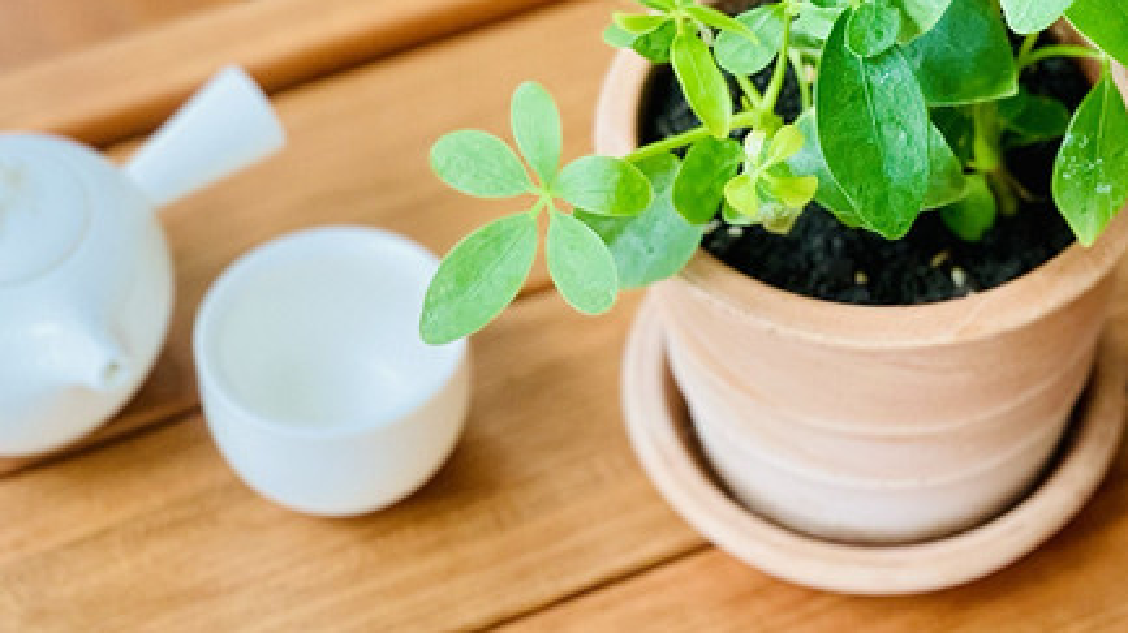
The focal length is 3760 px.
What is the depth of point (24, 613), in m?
0.967
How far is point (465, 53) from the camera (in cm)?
108.7
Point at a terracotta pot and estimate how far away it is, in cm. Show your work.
Pixel: (889, 371)
Endpoints: (681, 386), (1092, 360)
Size in the image = √((1092 - 681)² + (386 - 360)²) = 412 px
Actual size ≈ 10.1 cm
Distance = focal length × actual size / size in the image = 3760 × 10.1 / 412 = 92.2 cm
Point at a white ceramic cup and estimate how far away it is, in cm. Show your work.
Pixel: (329, 371)
Endpoints: (285, 238), (373, 509)
Size in the image = √((373 - 285)² + (509 - 238)²) = 285 px
Actual size ≈ 7.5 cm
Distance = focal length × actual size / size in the image = 3760 × 7.5 / 285 = 98.9 cm
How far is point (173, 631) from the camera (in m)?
0.966
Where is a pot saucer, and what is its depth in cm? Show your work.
Pixel: (840, 556)
Endpoints: (636, 457), (1085, 504)
Size in the image = √((1085 - 636)² + (504 - 457)²) = 451 px
Actual size ≈ 11.7 cm
Distance = focal length × actual size / size in the image = 3760 × 11.7 / 451 = 97.5 cm
